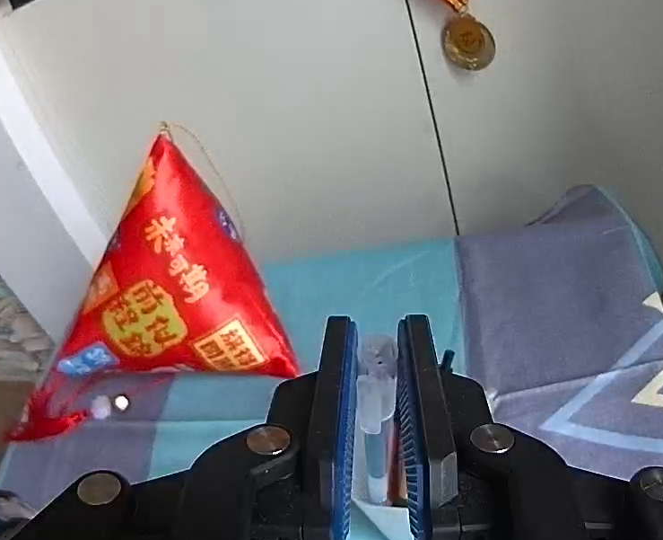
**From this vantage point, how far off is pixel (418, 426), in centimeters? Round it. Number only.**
9

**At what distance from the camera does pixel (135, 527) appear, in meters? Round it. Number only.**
0.07

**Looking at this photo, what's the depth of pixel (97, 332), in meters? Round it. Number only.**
0.41

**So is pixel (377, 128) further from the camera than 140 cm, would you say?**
no

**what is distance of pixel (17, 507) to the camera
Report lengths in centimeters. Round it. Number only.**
15

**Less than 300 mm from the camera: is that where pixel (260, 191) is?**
no

